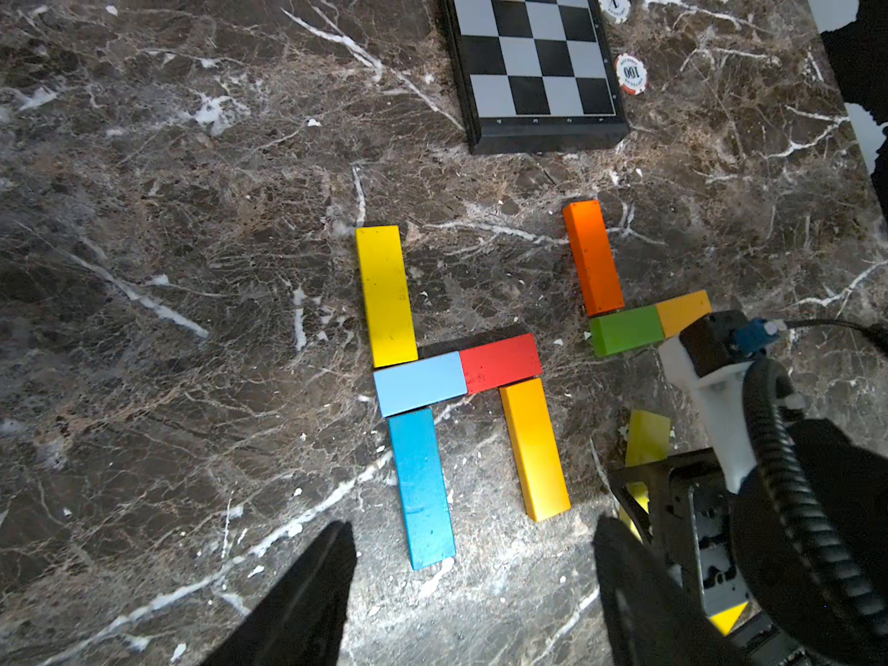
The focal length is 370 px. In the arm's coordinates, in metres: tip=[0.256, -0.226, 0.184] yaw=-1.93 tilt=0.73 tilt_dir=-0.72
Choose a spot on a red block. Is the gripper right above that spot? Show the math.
Red block: pixel (498, 364)
Where the gripper would land: (396, 457)
Error right in the image ≈ 0.070 m
Error up in the image ≈ 0.057 m
Image right, in the arm's axes = (cos(yaw), sin(yaw)) = (cos(-1.93), sin(-1.93)) = (-0.352, -0.936)
Image up, in the arm's axes = (-sin(yaw), cos(yaw)) = (0.936, -0.352)
Move = error right · image right + error up · image up = 0.070 · (-0.352, -0.936) + 0.057 · (0.936, -0.352) = (0.029, -0.086) m
Target = tip + move = (0.256, -0.226) + (0.029, -0.086) = (0.285, -0.312) m
Distance to move = √(0.029² + (-0.086)²) = 0.091 m
Lined up (within 0.02 m)? 0.091 ≥ 0.02, so no
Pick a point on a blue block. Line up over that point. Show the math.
Blue block: pixel (420, 477)
Where the gripper would land: (396, 457)
Error right in the image ≈ 0.016 m
Error up in the image ≈ -0.012 m
Image right, in the arm's axes = (cos(yaw), sin(yaw)) = (cos(-1.93), sin(-1.93)) = (-0.352, -0.936)
Image up, in the arm's axes = (-sin(yaw), cos(yaw)) = (0.936, -0.352)
Move = error right · image right + error up · image up = 0.016 · (-0.352, -0.936) + (-0.012) · (0.936, -0.352) = (-0.017, -0.011) m
Target = tip + move = (0.256, -0.226) + (-0.017, -0.011) = (0.239, -0.237) m
Distance to move = √((-0.017)² + (-0.011)²) = 0.02025 m
Lined up to begin with (within 0.02 m)? 0.02025 ≥ 0.02, so no
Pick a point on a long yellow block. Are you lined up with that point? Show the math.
Long yellow block: pixel (539, 465)
Where the gripper would land: (396, 457)
Error right in the image ≈ 0.102 m
Error up in the image ≈ -0.010 m
Image right, in the arm's axes = (cos(yaw), sin(yaw)) = (cos(-1.93), sin(-1.93)) = (-0.352, -0.936)
Image up, in the arm's axes = (-sin(yaw), cos(yaw)) = (0.936, -0.352)
Move = error right · image right + error up · image up = 0.102 · (-0.352, -0.936) + (-0.010) · (0.936, -0.352) = (-0.045, -0.092) m
Target = tip + move = (0.256, -0.226) + (-0.045, -0.092) = (0.211, -0.318) m
Distance to move = √((-0.045)² + (-0.092)²) = 0.102 m
Lined up (within 0.02 m)? 0.102 ≥ 0.02, so no
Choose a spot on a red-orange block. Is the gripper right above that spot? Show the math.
Red-orange block: pixel (590, 246)
Where the gripper would land: (396, 457)
Error right in the image ≈ 0.154 m
Error up in the image ≈ 0.152 m
Image right, in the arm's axes = (cos(yaw), sin(yaw)) = (cos(-1.93), sin(-1.93)) = (-0.352, -0.936)
Image up, in the arm's axes = (-sin(yaw), cos(yaw)) = (0.936, -0.352)
Move = error right · image right + error up · image up = 0.154 · (-0.352, -0.936) + 0.152 · (0.936, -0.352) = (0.088, -0.198) m
Target = tip + move = (0.256, -0.226) + (0.088, -0.198) = (0.344, -0.424) m
Distance to move = √(0.088² + (-0.198)²) = 0.217 m
Lined up (within 0.02 m)? 0.217 ≥ 0.02, so no
